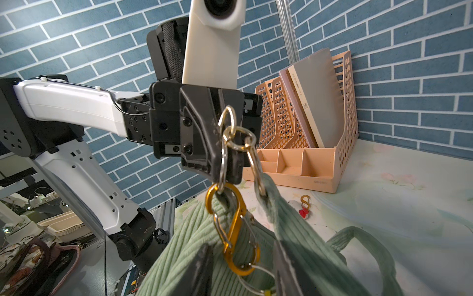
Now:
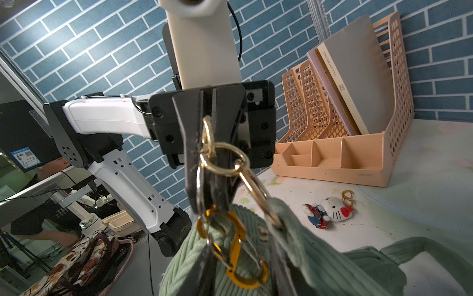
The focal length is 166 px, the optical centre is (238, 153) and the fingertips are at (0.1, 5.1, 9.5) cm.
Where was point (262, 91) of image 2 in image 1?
[252, 102]
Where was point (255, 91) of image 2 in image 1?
[247, 101]
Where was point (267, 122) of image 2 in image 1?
[254, 128]
